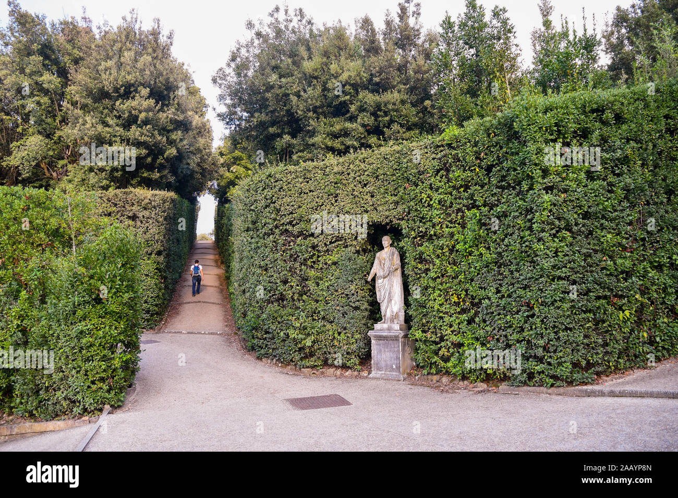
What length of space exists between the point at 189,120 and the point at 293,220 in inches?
670

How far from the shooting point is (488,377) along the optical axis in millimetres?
8422

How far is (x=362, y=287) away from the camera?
34.4ft

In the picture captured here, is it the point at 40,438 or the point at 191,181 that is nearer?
the point at 40,438

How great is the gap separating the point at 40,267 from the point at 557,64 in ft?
54.1

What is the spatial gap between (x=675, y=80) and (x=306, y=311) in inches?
368

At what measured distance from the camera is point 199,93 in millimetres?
38188

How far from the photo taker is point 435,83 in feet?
73.9

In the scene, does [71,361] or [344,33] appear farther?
[344,33]

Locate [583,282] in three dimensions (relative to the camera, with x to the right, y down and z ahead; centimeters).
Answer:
(437, 59, 751)

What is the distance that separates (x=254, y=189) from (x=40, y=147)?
16816 mm

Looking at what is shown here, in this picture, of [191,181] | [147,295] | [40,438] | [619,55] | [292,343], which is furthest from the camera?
[191,181]

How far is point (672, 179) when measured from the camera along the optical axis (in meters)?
8.00

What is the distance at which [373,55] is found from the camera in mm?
24047

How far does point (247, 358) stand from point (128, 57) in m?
17.9

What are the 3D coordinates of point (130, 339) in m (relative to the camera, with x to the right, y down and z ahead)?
(-4.04, 1.76, 8.12)

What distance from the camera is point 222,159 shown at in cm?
3612

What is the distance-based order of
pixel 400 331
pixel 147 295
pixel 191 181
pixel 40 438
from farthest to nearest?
1. pixel 191 181
2. pixel 147 295
3. pixel 400 331
4. pixel 40 438

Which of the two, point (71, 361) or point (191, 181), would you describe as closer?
point (71, 361)

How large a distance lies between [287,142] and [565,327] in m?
19.3

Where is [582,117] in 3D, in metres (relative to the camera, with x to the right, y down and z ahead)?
(4.49, -2.43, 7.73)

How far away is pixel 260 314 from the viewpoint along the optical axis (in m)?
12.6

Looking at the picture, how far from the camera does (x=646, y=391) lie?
6664 millimetres
